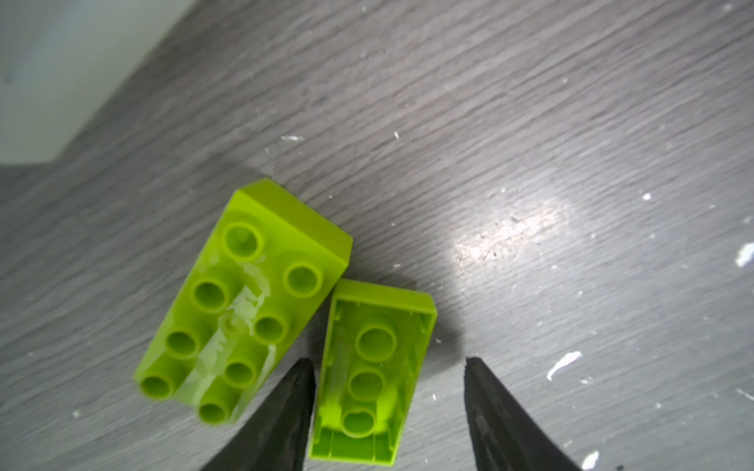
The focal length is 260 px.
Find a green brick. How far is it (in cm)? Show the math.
Location: (271, 263)
Edges: (187, 275), (294, 338)
Size in the image = sqrt((294 - 187)**2 + (338 - 275)**2) = 124 px
Physical size ~ 3.1 cm
Depth = focal length * physical size / size in the image = 260 * 3.1 / 124 = 6.5 cm
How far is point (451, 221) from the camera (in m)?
0.086
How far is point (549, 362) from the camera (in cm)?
10.5
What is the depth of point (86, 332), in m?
0.090
